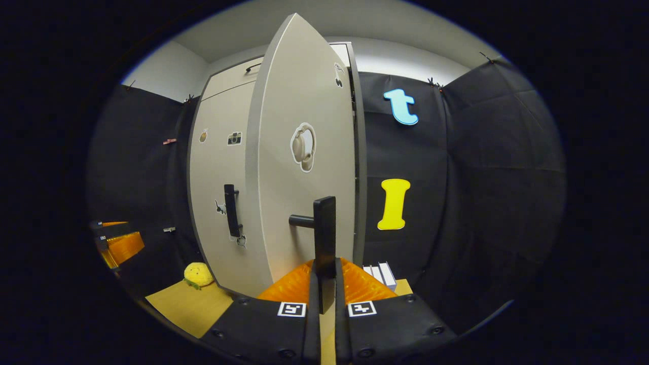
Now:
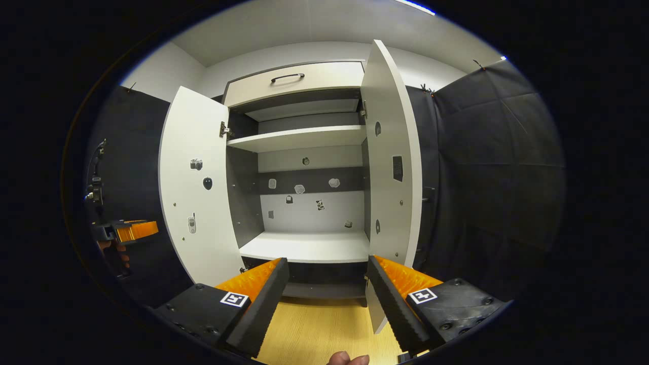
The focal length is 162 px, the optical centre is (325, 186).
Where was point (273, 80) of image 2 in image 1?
[247, 69]
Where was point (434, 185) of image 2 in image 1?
[440, 189]
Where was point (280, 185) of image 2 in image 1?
hidden
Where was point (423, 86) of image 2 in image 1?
[430, 80]
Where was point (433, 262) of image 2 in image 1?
[431, 275]
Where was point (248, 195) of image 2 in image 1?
hidden
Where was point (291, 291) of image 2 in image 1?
hidden
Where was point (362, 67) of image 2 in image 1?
[346, 49]
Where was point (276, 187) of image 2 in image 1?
hidden
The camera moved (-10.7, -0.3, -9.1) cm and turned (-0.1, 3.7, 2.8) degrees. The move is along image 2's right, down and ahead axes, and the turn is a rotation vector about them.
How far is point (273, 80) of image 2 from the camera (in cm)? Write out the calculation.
Match in image 1: (247, 69)
Lens distortion: too large to triangulate
Depth ~ 40.3 cm
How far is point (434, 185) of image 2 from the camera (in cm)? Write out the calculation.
Match in image 1: (440, 189)
Lens distortion: too large to triangulate
Depth ~ 92.0 cm
